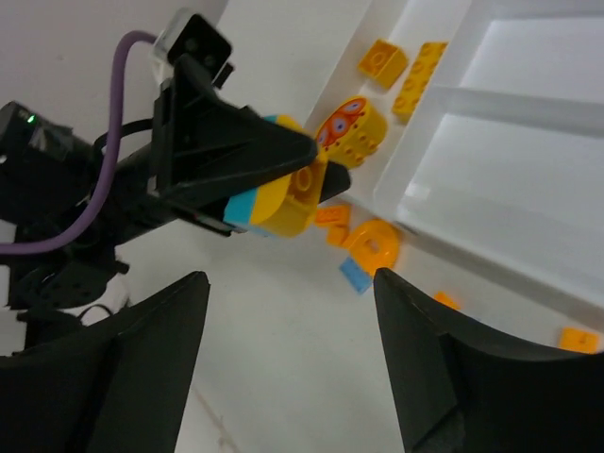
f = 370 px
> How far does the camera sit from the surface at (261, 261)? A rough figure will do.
0.39 m
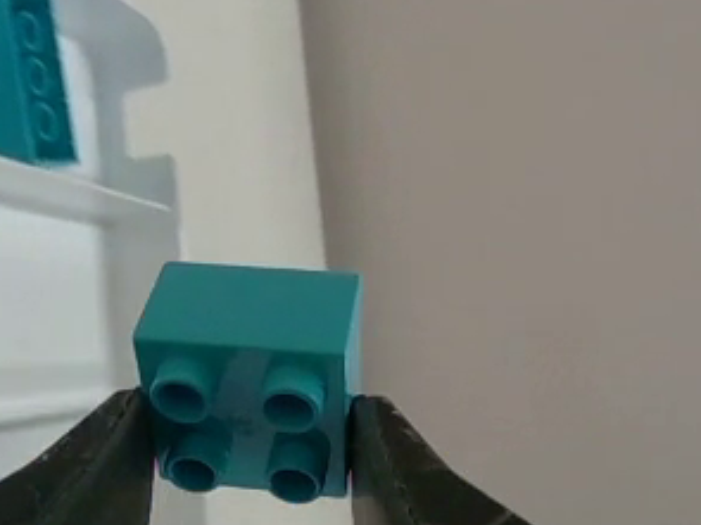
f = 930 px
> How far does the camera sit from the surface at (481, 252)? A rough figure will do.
0.75 m
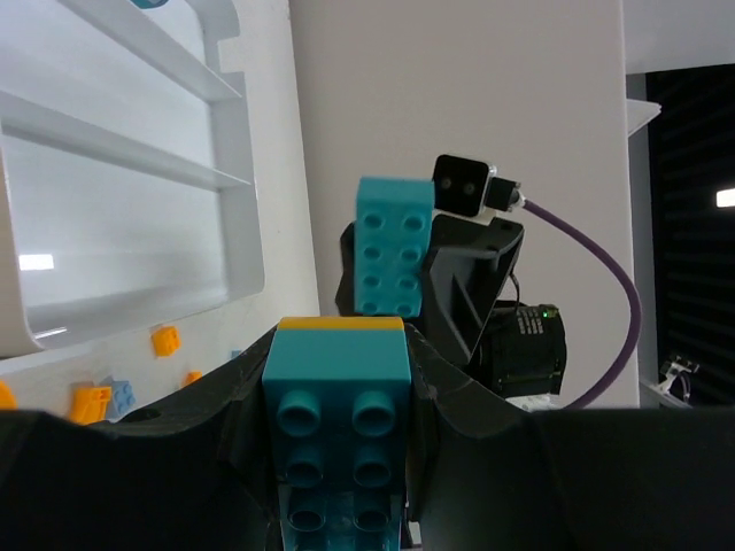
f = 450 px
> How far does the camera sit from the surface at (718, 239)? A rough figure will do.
2.82 m
